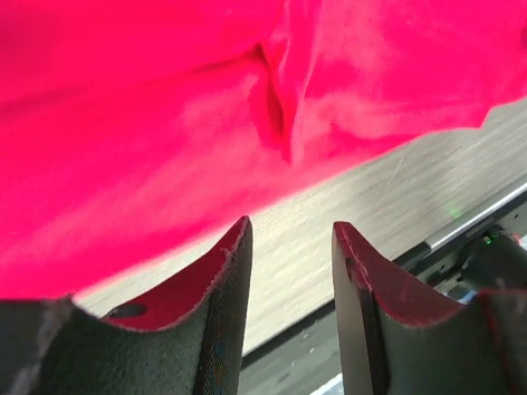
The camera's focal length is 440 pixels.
L/R of the cloth at <165, 66> w.r.t. gripper: left
jaw tips to the cloth at <165, 66> forward along the tool axis: 5.8 centimeters
